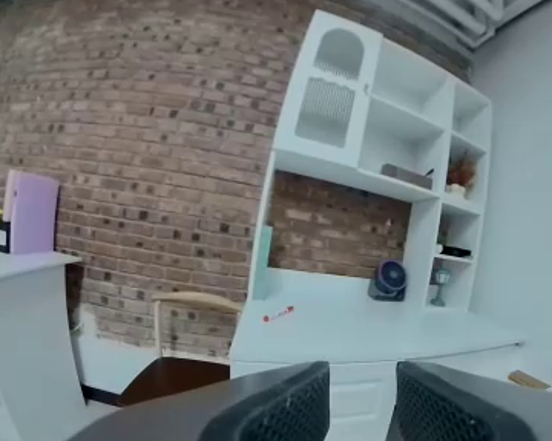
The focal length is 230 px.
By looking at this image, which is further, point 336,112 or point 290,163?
point 290,163

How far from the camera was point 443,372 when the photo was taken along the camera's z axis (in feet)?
0.195

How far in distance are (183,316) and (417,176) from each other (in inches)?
48.47

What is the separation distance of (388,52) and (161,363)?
64.78 inches

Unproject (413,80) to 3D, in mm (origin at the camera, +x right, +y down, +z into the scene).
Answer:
(629, -749, 955)

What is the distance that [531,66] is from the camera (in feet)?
2.127

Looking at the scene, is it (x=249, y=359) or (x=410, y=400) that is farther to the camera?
(x=249, y=359)

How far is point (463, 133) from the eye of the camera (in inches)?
39.38

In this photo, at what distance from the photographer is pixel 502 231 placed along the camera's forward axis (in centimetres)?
76.9

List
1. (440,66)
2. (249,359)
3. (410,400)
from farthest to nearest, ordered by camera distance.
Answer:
(440,66) → (249,359) → (410,400)

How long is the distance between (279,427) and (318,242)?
3.436 feet

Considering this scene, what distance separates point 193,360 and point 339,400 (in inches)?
28.72

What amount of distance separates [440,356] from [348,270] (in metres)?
0.685

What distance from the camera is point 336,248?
43.22 inches

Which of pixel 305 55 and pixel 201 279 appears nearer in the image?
pixel 305 55

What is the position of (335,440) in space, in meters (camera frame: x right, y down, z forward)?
(0.102, 0.560, 0.430)

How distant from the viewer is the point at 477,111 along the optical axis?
905 millimetres

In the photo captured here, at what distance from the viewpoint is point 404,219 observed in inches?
43.95

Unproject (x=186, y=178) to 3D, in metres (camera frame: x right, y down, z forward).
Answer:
(-0.403, -0.188, 1.085)

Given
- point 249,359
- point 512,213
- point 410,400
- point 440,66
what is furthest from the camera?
point 440,66

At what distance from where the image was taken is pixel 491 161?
902 mm

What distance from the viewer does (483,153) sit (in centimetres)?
82.9

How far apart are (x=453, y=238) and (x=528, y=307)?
521 millimetres
